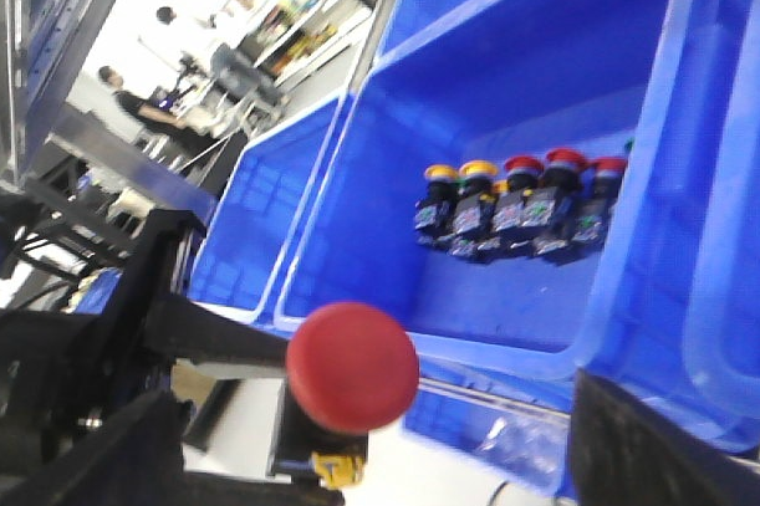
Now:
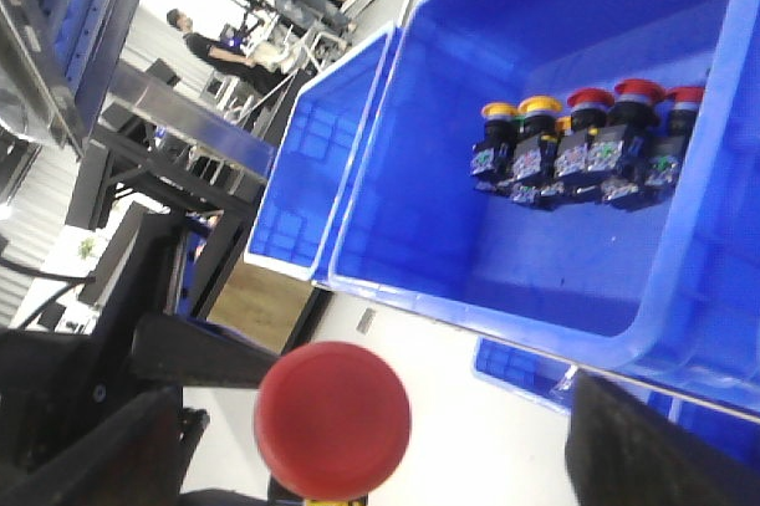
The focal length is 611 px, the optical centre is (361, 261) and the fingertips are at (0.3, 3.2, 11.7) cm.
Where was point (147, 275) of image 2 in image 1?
[153, 264]
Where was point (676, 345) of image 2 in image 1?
[611, 362]
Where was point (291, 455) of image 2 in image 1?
[323, 392]
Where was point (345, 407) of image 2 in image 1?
[368, 355]
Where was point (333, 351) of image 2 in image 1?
[356, 311]
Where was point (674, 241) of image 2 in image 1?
[611, 268]
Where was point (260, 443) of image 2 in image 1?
[292, 383]
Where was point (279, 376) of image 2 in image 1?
[311, 327]
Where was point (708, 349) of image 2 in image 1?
[637, 369]
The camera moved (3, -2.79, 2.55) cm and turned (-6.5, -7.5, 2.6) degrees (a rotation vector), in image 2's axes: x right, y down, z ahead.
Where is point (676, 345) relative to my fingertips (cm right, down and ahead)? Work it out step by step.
Same point in image 1: (611, 362)
Lens distortion: small
Corrected for the turn = (611, 362) rotated by (6.5, 7.5, -2.6) degrees = (710, 282)
Shift in y = 282 − 345 = -63 px
Pixels from centre = 282 − 261 = 21 px
Depth = (focal length × move down − pixels from centre × move ahead) ÷ shift = (611 × (-2.79) − 21 × 2.55) ÷ (-63) = (-1704.69 − 53.55) ÷ (-63) = -1758.24 ÷ (-63) = 27.9 cm
Right of the camera ≈ 14.2 cm
Down from the camera ≈ 3.7 cm
From the fingertips = (right, down, depth) − fingertips = (14.2, 3.7, 27.9) − (0.3, 3.2, 11.7) = (13.9, 0.5, 16.2) cm
If I closed now, would that point be between the fingertips? no
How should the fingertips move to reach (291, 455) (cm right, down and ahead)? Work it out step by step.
Same point in image 1: (323, 392)
Lens distortion: small
Corrected for the turn = (323, 392) rotated by (6.5, 7.5, -2.6) degrees = (407, 321)
Shift in y = 321 − 455 = -134 px
Pixels from centre = 321 − 261 = 60 px
Depth = (focal length × move down − pixels from centre × move ahead) ÷ shift = (611 × (-2.79) − 60 × 2.55) ÷ (-134) = (-1704.69 − 153) ÷ (-134) = -1857.69 ÷ (-134) = 13.9 cm
Right of the camera = (x − centre x) × depth ÷ focal length = (291 − 361) × 13.9 ÷ 611 = -1.6 cm
Down from the camera = (y − centre y) × depth ÷ focal length = (455 − 261) × 13.9 ÷ 611 = 4.4 cm
From the fingertips = (right, down, depth) − fingertips = (-1.6, 4.4, 13.9) − (0.3, 3.2, 11.7) = (-1.9, 1.2, 2.2) cm
If I closed now, would that point be between the fingertips? no
